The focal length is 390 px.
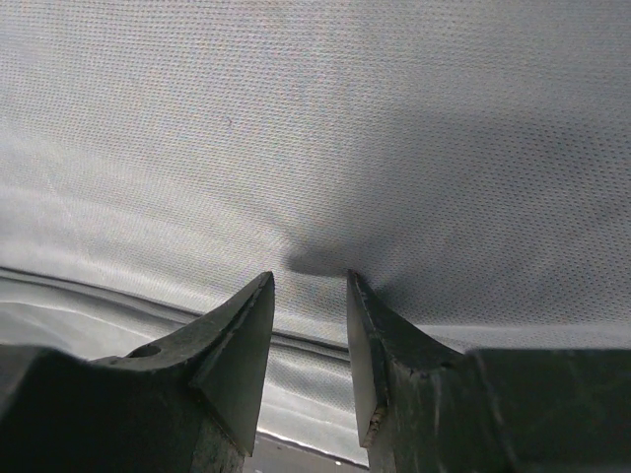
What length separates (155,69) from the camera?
0.405 ft

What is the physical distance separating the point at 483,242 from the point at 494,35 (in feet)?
0.203

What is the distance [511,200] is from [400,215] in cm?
3.3

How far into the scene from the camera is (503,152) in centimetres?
10.4

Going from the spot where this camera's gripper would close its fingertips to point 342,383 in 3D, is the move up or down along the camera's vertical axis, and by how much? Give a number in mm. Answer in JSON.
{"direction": "down", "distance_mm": 57}

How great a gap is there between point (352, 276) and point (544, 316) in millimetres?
68

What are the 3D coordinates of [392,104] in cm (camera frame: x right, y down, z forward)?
(1.9, -3.5, 10.6)

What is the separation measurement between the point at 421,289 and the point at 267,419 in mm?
170

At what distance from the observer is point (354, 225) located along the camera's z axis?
135 millimetres

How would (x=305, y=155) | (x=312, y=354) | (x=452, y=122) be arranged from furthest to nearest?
(x=312, y=354)
(x=305, y=155)
(x=452, y=122)

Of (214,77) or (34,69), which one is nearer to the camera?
(214,77)

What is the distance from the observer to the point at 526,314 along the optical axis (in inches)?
5.35

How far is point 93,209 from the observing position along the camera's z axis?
183 mm

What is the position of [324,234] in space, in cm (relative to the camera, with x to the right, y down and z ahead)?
(0.1, 0.0, 14.1)

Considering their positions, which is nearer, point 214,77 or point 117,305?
point 214,77

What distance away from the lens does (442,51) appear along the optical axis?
0.091 m

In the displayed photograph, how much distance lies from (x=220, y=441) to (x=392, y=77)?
0.095 m

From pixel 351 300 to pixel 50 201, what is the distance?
0.159 metres

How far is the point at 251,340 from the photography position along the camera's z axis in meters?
0.110

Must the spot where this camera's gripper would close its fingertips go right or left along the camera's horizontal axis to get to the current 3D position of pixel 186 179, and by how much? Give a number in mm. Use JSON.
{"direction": "left", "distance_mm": 48}

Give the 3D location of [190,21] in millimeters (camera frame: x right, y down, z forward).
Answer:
(-38, -60, 108)

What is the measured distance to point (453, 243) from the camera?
12.7 centimetres

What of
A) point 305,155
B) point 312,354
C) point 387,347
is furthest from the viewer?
point 312,354

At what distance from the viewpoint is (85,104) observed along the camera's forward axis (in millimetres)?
143

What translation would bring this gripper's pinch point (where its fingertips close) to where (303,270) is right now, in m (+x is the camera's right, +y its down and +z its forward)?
(-0.003, -0.004, 0.009)

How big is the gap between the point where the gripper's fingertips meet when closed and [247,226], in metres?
0.033

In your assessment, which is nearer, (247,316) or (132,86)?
(247,316)
